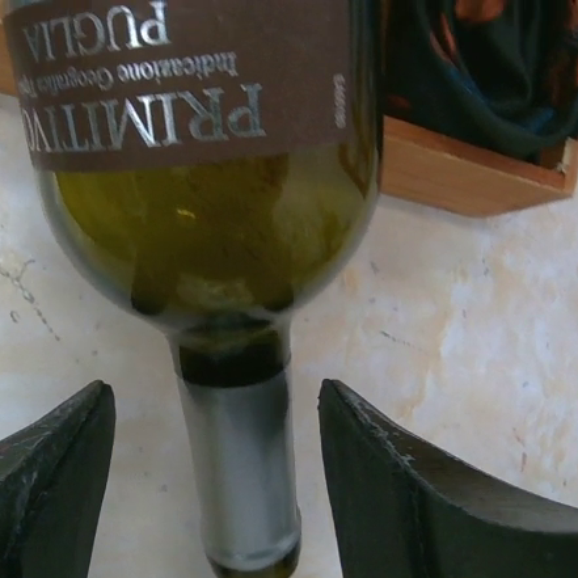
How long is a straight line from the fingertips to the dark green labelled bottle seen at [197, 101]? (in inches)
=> approx. 3.2 in
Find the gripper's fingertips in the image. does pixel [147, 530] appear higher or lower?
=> lower
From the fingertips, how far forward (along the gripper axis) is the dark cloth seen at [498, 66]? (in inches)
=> approx. 4.2 in
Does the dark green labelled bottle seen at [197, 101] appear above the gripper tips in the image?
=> yes
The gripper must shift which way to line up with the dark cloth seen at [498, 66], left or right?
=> right
